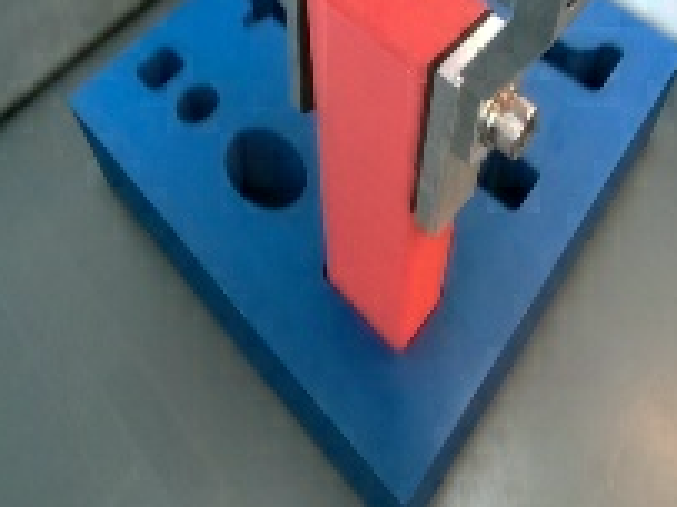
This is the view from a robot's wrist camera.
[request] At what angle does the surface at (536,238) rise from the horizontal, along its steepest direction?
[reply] 13 degrees.
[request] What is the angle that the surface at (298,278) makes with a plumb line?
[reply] 82 degrees.
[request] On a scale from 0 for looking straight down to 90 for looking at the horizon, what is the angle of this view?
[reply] 35 degrees.
